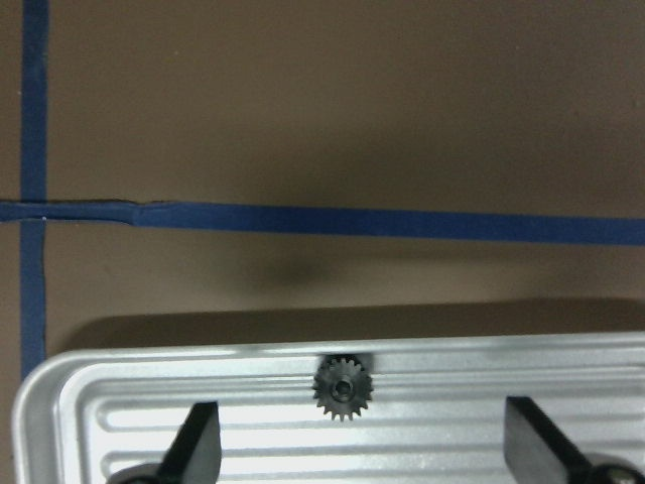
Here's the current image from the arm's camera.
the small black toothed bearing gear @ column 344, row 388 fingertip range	0.009 metres
